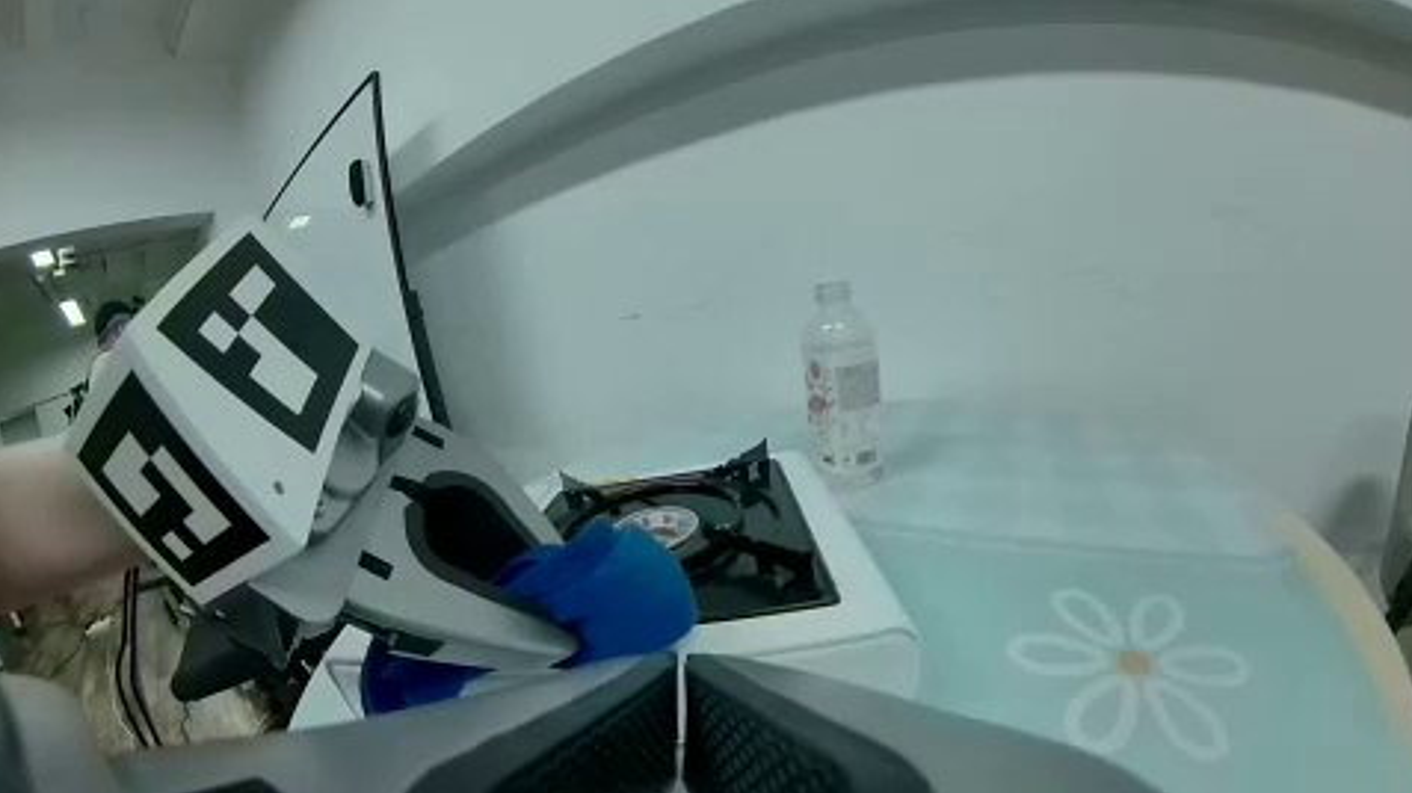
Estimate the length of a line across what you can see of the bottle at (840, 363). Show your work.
Real size ≈ 22.9 cm
Opposite edges: (840, 282), (840, 486)
Size in pixels = 486 - 282 = 204 px
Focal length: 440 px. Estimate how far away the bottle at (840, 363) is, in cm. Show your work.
Depth = focal length * real size / size in pixels = 440 * 22.9 / 204 = 49.4 cm
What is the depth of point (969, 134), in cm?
61.6
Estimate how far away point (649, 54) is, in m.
0.694
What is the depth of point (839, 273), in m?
0.796
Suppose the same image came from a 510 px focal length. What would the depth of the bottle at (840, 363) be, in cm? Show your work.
Depth = focal length * real size / size in pixels = 510 * 22.9 / 204 = 57.2 cm
